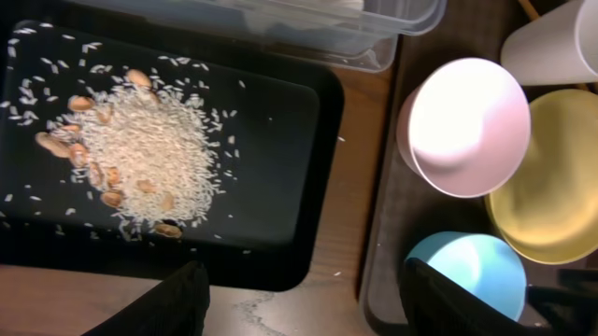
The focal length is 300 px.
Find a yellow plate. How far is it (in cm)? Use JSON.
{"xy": [543, 206], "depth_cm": 33.6}
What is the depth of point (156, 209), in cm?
26.1
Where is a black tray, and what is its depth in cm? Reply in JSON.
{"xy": [281, 127], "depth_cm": 27.6}
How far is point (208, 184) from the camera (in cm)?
26.7
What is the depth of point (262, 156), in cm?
27.5
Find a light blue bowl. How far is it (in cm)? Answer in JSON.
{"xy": [476, 260], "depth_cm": 30.6}
